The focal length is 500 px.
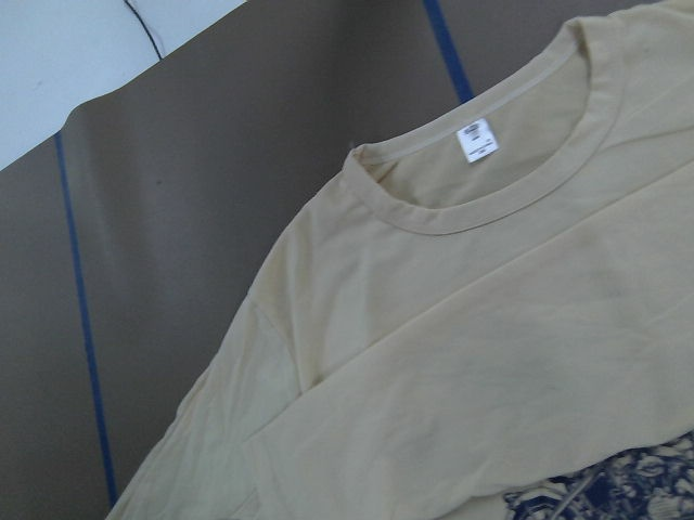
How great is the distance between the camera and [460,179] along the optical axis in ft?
1.120

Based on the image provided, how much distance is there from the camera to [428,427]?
0.320 meters

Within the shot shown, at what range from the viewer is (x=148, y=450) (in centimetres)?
43.4

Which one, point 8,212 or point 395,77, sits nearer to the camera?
point 395,77

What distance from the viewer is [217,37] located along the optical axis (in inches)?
17.76

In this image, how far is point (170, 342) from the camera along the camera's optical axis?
43.6cm

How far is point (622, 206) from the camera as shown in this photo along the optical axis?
0.970ft

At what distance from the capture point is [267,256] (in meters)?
0.405

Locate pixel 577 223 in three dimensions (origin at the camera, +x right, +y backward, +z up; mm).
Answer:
(140, -306, 21)

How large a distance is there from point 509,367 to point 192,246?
0.916 ft

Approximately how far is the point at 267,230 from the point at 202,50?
0.613 feet

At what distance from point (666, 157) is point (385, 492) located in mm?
270

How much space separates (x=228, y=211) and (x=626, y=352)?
12.18 inches

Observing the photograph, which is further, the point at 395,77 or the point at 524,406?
the point at 395,77

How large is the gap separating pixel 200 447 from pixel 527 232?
30.3 centimetres

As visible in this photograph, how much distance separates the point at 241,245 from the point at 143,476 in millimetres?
214

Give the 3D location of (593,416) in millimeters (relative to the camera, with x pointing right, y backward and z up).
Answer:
(137, -280, -89)

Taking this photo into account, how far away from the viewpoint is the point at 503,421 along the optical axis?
0.302 metres

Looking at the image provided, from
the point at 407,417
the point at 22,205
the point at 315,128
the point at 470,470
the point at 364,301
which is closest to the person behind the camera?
the point at 470,470

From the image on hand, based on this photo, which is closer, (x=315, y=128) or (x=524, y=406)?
(x=524, y=406)

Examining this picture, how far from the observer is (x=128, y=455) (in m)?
0.443

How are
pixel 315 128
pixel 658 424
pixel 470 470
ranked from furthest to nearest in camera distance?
pixel 315 128
pixel 470 470
pixel 658 424

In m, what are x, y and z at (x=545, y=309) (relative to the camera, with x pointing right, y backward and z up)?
(0.121, -0.306, -0.031)
